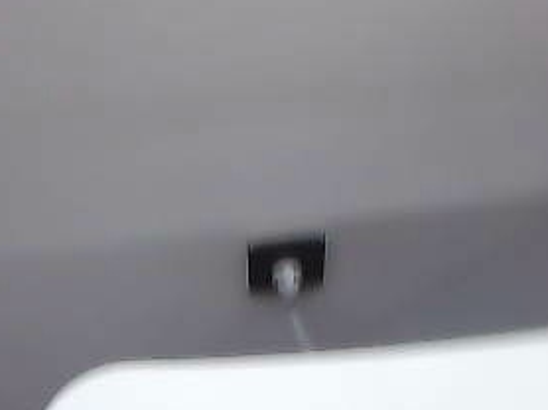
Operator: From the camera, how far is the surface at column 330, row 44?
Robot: Depth: 79.8 centimeters.
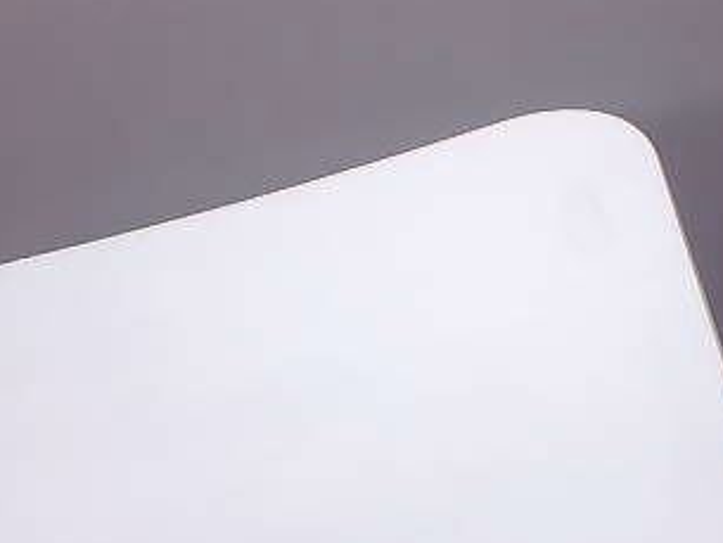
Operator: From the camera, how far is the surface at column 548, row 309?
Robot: Depth: 39.6 centimeters.
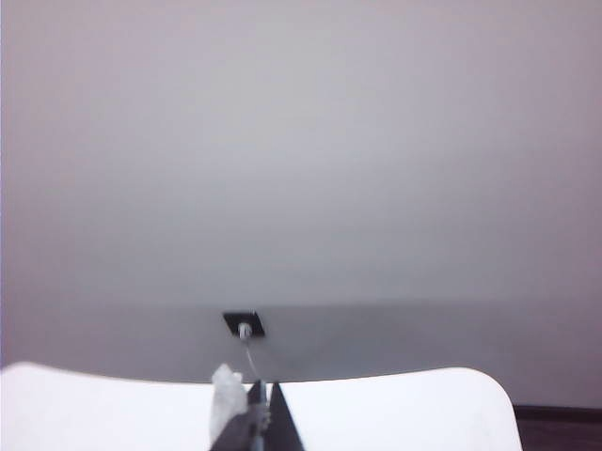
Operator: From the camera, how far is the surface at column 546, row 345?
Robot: Depth: 91.0 centimeters.
